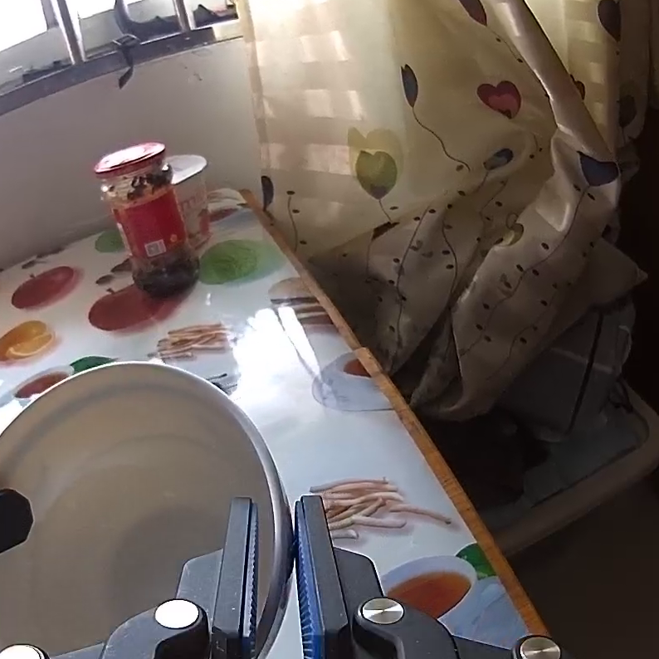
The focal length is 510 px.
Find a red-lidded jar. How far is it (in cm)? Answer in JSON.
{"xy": [136, 176], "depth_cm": 39.6}
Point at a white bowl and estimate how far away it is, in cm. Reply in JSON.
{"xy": [132, 461], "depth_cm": 15.8}
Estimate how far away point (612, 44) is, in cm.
47.0
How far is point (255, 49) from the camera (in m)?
0.482
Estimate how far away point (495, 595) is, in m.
0.210
